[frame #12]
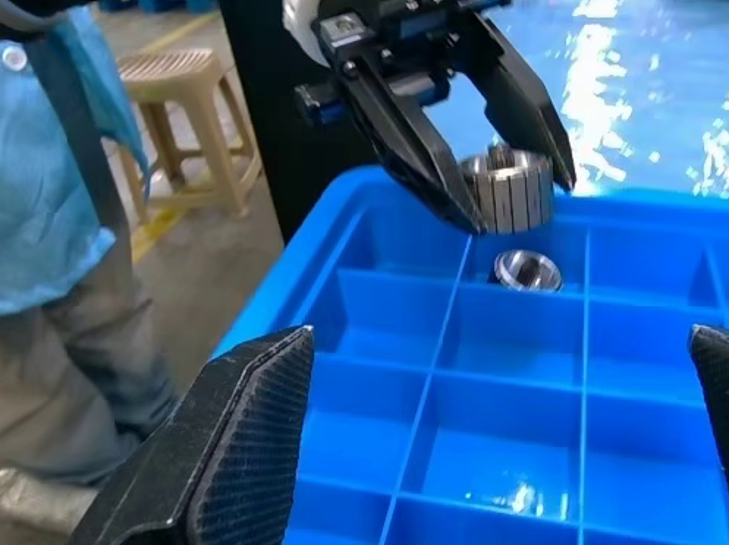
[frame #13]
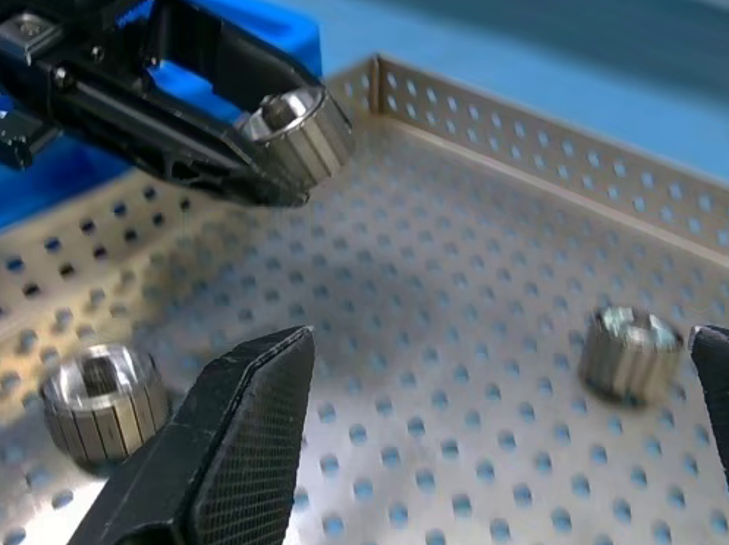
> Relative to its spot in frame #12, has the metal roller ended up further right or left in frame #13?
right
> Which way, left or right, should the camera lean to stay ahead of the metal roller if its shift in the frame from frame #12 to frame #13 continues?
right
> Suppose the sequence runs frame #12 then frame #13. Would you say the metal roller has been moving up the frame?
no
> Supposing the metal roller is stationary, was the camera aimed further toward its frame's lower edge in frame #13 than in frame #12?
no
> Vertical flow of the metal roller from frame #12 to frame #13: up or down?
down
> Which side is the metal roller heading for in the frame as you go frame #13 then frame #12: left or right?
left
